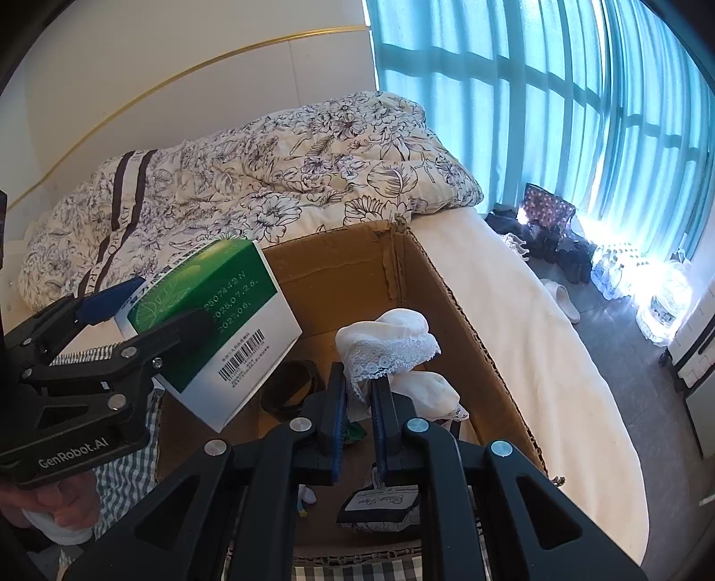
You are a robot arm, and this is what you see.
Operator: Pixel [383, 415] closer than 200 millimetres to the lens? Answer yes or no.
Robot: Yes
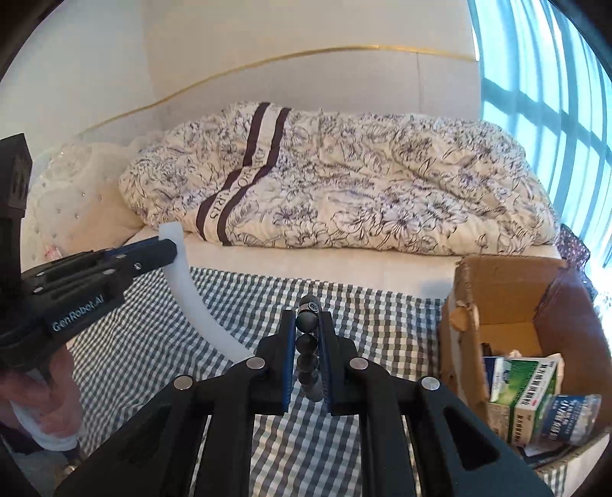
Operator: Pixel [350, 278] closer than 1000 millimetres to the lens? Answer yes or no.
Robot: Yes
